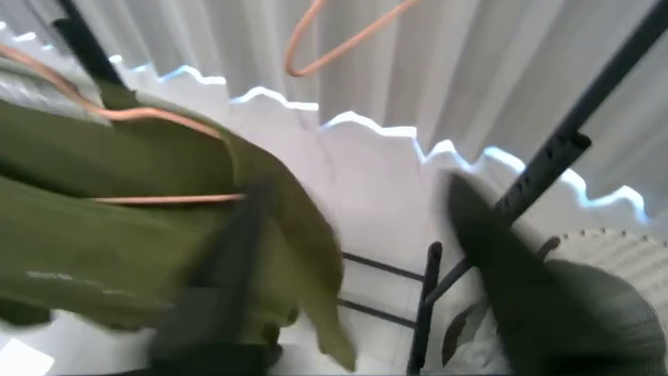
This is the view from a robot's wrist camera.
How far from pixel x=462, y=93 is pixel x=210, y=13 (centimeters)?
About 88.4 centimetres
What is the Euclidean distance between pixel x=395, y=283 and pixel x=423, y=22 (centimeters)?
About 76.9 centimetres
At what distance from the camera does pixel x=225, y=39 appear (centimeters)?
About 125.6 centimetres
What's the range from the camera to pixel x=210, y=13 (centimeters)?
About 116.6 centimetres
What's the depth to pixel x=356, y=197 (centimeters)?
About 122.0 centimetres
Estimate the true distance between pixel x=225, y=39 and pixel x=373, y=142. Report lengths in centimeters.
About 66.9 centimetres
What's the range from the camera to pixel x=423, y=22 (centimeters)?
About 98.8 centimetres
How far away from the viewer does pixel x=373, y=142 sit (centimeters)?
About 136.0 centimetres
